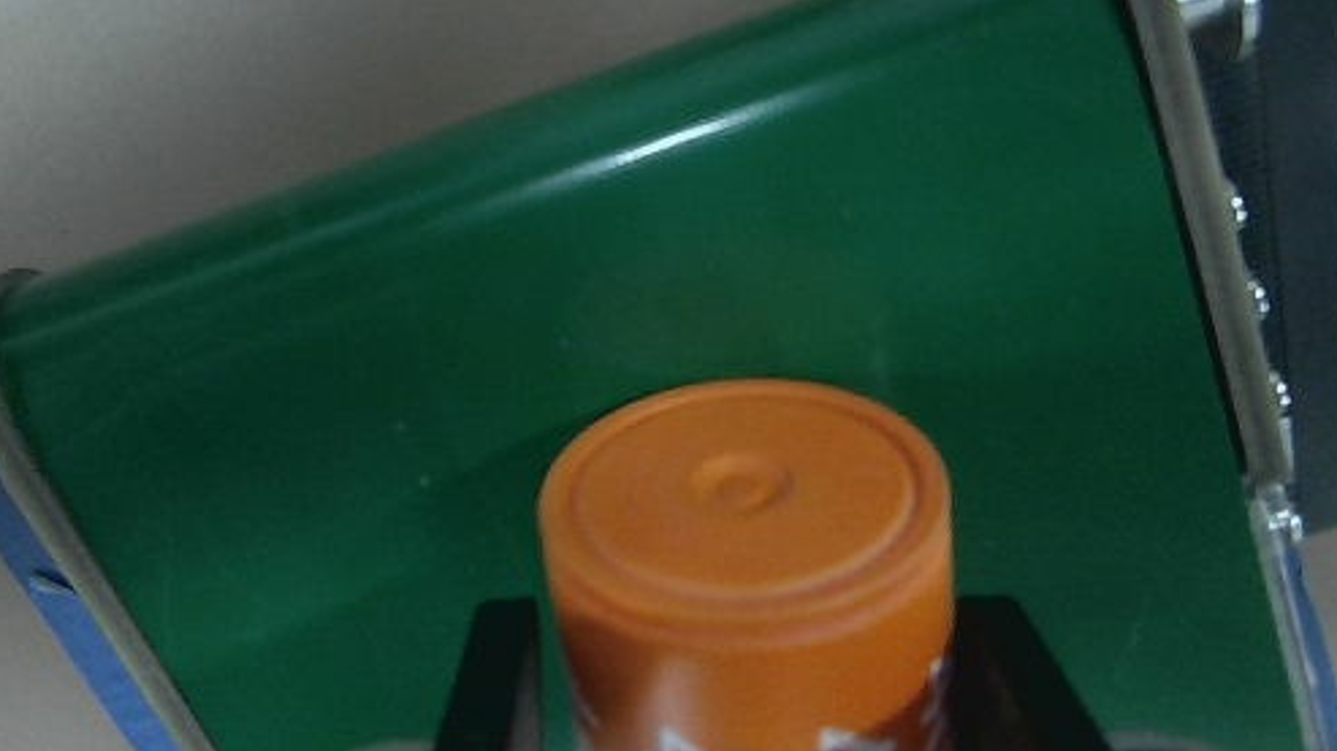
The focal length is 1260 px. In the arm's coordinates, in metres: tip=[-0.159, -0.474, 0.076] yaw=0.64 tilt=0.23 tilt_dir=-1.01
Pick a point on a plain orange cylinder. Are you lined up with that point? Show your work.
Plain orange cylinder: pixel (741, 535)
Going straight down, the gripper lands at: (742, 667)
Gap right in the image ≈ -0.002 m
Gap up in the image ≈ 0.030 m
Image right, in the arm's axes = (cos(yaw), sin(yaw)) = (cos(0.64), sin(0.64)) = (0.802, 0.597)
Image up, in the arm's axes = (-sin(yaw), cos(yaw)) = (-0.597, 0.802)
Move = gap right × image right + gap up × image up = -0.002 × (0.802, 0.597) + 0.030 × (-0.597, 0.802) = (-0.020, 0.023) m
New position = tip + move = (-0.159, -0.474) + (-0.020, 0.023) = (-0.179, -0.451) m
Length of the move = √((-0.020)² + 0.023²) = 0.030 m
Lined up (within 0.02 m)? 0.030 ≥ 0.02, so no
